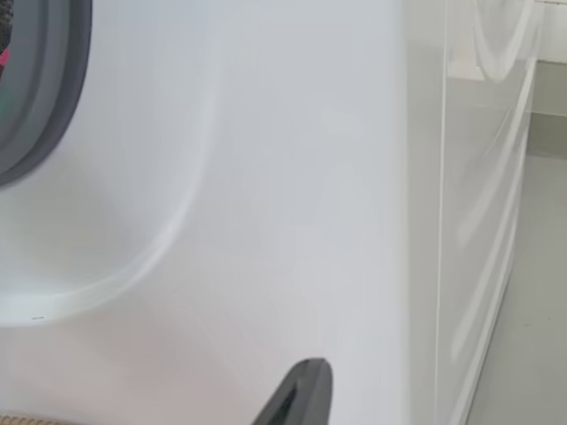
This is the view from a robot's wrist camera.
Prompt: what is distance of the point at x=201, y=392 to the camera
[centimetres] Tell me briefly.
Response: The range from the camera to the point at x=201, y=392 is 34.7 centimetres.

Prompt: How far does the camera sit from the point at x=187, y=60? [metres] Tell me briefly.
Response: The camera sees the point at x=187, y=60 at a depth of 0.251 metres.

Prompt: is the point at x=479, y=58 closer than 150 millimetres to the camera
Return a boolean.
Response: false

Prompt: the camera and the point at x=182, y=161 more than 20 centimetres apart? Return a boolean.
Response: true

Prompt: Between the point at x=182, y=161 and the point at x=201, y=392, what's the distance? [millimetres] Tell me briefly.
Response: The estimated distance from the point at x=201, y=392 to the point at x=182, y=161 is 140 millimetres.

